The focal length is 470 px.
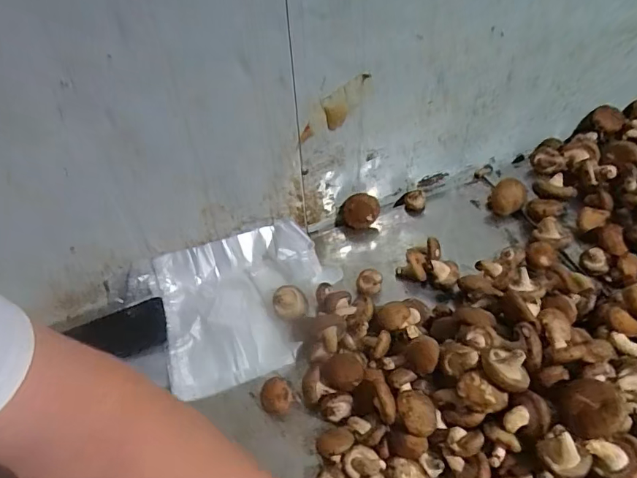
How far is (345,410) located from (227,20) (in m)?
0.432

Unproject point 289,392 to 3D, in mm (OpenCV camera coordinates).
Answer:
(-35, 189, 574)

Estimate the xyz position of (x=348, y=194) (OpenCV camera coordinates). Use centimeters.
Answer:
(4.7, -7.1, 73.8)

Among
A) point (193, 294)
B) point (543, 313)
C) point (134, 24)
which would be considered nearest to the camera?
point (134, 24)

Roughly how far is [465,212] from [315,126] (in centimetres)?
31.7

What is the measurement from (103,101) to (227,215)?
233 mm

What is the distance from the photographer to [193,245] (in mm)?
668

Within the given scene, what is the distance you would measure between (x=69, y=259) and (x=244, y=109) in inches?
11.44

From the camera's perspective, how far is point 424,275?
0.653 metres

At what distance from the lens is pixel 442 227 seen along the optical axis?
2.560ft

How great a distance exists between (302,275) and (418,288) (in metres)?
0.175

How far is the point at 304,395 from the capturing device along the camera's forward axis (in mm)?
570

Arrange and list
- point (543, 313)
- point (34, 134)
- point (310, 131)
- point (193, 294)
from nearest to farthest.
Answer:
point (34, 134), point (543, 313), point (310, 131), point (193, 294)

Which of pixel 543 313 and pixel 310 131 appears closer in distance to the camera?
pixel 543 313

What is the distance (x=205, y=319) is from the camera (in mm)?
653

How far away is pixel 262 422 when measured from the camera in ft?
1.870

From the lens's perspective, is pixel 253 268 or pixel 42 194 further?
pixel 253 268

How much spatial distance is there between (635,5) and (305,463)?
730 millimetres

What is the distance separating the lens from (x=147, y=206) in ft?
1.978

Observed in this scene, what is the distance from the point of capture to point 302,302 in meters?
0.660

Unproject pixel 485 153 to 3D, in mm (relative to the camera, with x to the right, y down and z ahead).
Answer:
(276, -140, 773)

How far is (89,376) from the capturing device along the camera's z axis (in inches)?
12.63

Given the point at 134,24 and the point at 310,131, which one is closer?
the point at 134,24
